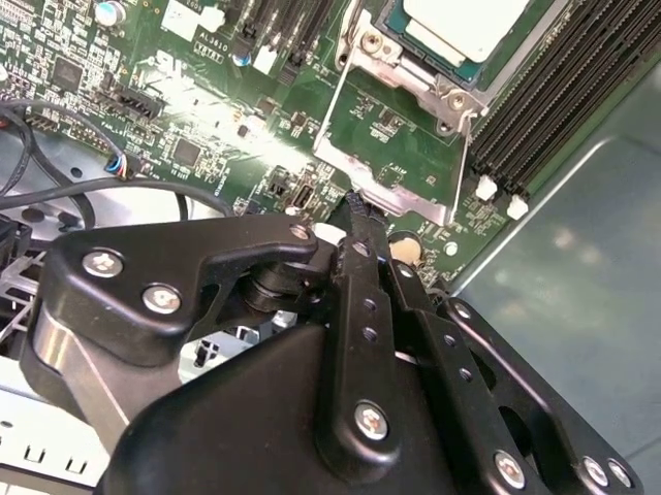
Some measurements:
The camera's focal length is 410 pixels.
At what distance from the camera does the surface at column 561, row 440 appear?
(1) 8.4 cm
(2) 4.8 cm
(1) 8.4 cm
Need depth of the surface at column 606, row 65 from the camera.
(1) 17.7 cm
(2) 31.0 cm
(1) 17.7 cm
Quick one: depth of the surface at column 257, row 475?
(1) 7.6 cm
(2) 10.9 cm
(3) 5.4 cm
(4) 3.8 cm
(3) 5.4 cm
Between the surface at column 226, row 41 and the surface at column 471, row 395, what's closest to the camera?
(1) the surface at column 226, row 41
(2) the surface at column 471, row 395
(2) the surface at column 471, row 395
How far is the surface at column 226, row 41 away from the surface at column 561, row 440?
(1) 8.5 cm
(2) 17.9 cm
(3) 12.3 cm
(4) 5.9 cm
(2) 17.9 cm
